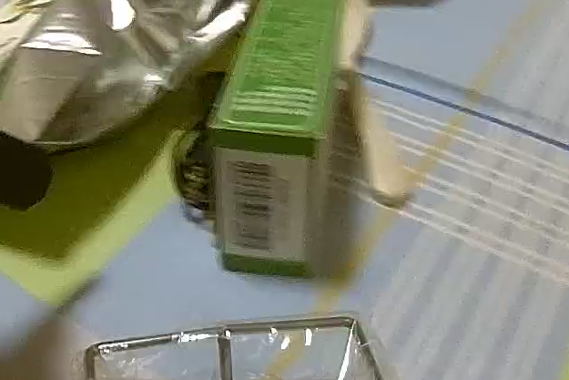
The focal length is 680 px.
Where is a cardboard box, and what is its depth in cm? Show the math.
Location: (272, 121)
Opposite edges: (212, 116), (333, 127)
Apparent size = sqrt((333 - 212)^2 + (127 - 116)^2) = 121 px
Physical size ≈ 3.4 cm
Distance = focal length * physical size / apparent size = 680 * 3.4 / 121 = 19.1 cm
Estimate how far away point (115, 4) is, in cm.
26.3
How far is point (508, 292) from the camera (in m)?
0.21
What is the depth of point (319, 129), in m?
0.18
